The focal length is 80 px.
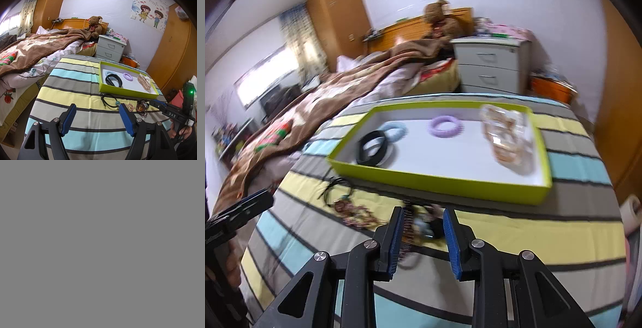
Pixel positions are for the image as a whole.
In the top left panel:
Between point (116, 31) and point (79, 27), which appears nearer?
point (116, 31)

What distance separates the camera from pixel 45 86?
19.1cm

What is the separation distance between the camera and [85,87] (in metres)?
0.231

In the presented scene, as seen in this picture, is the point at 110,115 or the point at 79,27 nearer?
the point at 110,115

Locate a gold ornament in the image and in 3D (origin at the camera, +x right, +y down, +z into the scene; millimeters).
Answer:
(131, 107), at (105, 70, 211)

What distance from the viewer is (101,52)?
1054mm

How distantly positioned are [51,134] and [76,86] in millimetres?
182

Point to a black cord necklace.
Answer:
(108, 102)

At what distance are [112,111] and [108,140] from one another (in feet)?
0.256

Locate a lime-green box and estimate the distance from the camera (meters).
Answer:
(123, 91), 0.229 meters

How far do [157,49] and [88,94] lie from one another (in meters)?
1.551

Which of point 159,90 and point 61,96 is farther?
point 159,90

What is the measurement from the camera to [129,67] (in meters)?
0.445

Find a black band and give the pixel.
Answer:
[114, 80]

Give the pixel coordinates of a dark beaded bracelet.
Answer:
(141,109)

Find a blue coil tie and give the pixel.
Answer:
[108,73]

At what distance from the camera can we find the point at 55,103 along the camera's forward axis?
166mm

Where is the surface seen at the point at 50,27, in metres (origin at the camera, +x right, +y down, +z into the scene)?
(-1.211, -1.484, 1.258)

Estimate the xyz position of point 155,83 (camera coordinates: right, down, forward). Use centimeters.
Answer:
(39.3, -0.9, 40.7)

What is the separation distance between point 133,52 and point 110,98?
1.406m

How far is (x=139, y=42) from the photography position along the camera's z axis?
1.110 meters

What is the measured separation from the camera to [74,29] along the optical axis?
0.904m

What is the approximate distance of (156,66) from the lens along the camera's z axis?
928 mm
